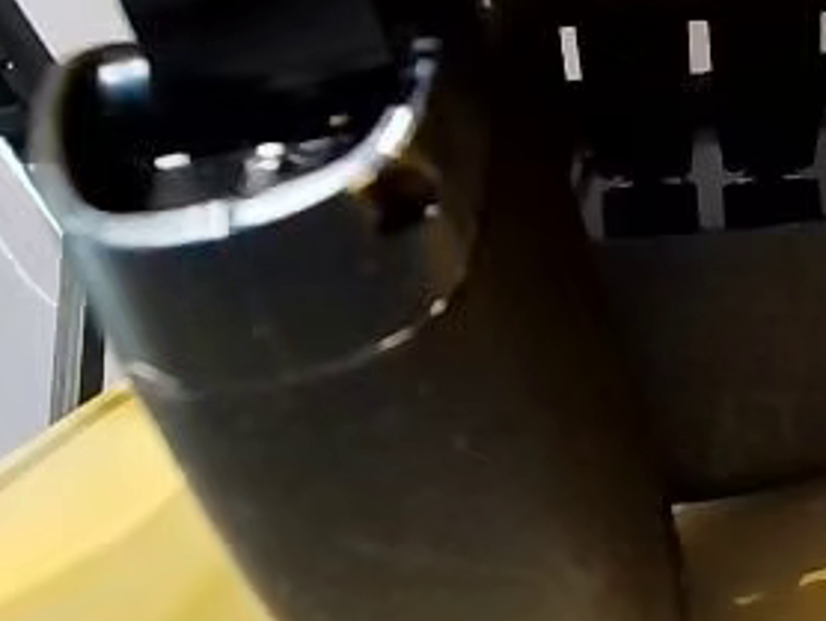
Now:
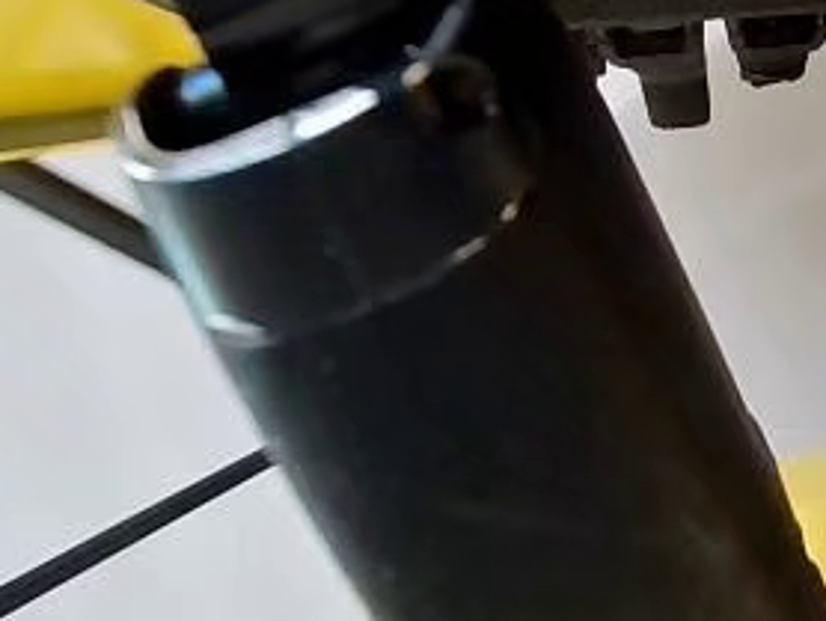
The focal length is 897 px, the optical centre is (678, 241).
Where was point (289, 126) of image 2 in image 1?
moved
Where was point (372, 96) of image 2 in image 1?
moved
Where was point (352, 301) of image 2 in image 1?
on the gripper
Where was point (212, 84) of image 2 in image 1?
on the gripper
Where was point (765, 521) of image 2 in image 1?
on the gripper
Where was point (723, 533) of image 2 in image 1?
on the gripper
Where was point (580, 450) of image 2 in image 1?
on the gripper
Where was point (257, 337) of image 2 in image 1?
on the gripper
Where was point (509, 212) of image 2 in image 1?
on the gripper
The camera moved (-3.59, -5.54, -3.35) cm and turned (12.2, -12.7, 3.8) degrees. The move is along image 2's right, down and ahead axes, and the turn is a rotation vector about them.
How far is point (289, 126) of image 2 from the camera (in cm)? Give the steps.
Same point in image 1: it moved, so can't triangulate
Depth by eye ≈ 5.5 cm
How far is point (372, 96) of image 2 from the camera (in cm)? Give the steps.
Same point in image 1: it moved, so can't triangulate
Depth by eye ≈ 5.4 cm
